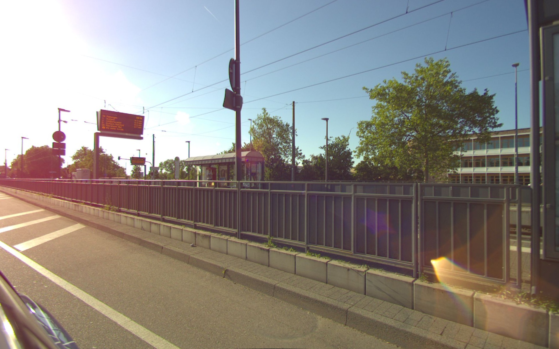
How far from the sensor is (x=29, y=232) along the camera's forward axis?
816cm

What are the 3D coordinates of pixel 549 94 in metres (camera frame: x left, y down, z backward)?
(-2.17, -0.61, -2.30)

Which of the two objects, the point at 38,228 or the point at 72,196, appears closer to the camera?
the point at 38,228

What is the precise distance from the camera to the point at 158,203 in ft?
22.6

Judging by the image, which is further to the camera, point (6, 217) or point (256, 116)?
point (256, 116)

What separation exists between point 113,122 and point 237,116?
836 cm

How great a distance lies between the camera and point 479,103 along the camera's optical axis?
2352 cm

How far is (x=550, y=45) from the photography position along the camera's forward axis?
2.31 m

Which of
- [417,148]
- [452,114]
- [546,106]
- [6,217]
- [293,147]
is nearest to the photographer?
[546,106]

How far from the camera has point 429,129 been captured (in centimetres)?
2695

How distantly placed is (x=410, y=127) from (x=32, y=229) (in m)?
26.8

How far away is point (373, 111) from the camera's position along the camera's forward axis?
28.9m

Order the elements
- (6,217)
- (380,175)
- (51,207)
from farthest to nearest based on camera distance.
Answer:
(380,175), (51,207), (6,217)

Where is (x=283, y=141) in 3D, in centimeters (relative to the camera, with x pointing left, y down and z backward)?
(-112, -429, -4046)

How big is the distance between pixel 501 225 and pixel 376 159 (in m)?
31.2

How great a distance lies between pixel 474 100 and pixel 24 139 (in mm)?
39273

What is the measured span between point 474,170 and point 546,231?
272ft

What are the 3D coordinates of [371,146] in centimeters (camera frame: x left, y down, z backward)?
(-957, -262, -2869)

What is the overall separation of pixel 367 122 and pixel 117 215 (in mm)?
24335

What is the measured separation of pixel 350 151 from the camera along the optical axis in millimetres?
34886

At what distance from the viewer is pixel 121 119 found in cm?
1149

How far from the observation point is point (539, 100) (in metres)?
2.37
